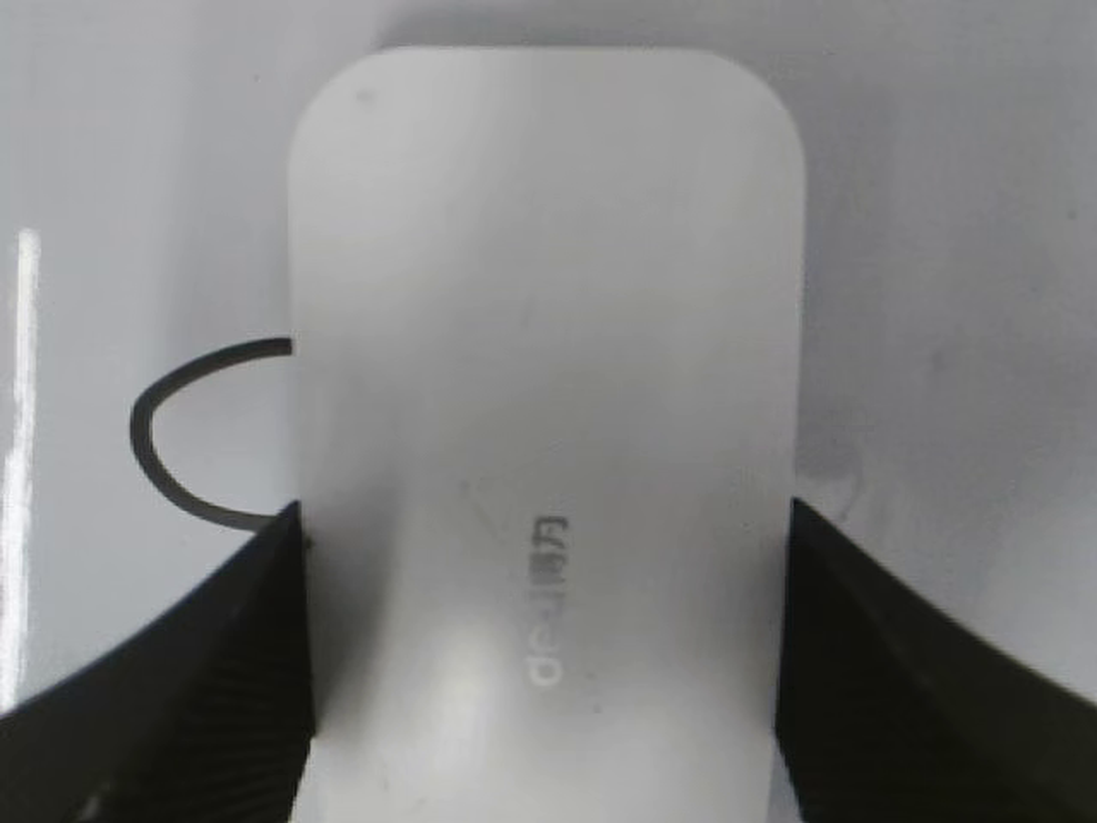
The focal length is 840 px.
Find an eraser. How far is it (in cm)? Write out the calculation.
Pixel: (545, 465)
Edges: (302, 435), (792, 435)
Size in pixels = 792 - 302 = 490 px
Physical size ≈ 6.3 cm
Depth = focal length · physical size / size in pixels = 840 · 6.3 / 490 = 10.8 cm
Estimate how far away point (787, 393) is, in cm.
10.7
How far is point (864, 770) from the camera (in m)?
0.082
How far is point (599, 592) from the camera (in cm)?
11.1
